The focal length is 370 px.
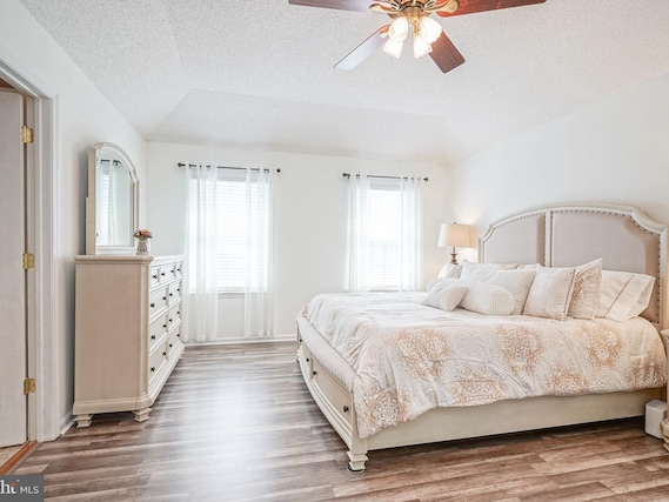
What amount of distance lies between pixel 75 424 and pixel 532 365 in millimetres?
3028

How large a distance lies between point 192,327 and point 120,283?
2.22 meters

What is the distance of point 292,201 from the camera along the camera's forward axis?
16.1ft

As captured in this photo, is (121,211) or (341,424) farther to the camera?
(121,211)

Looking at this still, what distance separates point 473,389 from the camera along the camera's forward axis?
2.17 meters

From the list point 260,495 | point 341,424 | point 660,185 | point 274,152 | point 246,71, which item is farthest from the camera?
point 274,152

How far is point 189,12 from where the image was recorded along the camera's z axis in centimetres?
264

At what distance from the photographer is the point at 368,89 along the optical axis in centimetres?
371

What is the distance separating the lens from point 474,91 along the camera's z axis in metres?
3.60

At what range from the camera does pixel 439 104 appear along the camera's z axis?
3.94 meters

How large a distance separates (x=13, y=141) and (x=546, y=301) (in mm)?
3629

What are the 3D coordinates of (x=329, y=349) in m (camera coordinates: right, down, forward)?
(-0.03, 0.70, 2.62)

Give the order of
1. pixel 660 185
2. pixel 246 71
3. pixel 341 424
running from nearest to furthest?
pixel 341 424 < pixel 660 185 < pixel 246 71

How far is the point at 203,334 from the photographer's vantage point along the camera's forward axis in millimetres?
4581

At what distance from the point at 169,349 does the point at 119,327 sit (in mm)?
1025

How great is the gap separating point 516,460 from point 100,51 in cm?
381

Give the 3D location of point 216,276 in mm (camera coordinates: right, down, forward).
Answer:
(-1461, 322, 4630)

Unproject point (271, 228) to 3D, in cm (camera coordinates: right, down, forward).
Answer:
(-82, -29, 479)

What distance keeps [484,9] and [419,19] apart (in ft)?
1.11

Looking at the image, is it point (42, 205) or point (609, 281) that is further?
point (609, 281)

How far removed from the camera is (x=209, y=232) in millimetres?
4623

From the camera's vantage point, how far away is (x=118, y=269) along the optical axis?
2.55 m

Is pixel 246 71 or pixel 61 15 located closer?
pixel 61 15
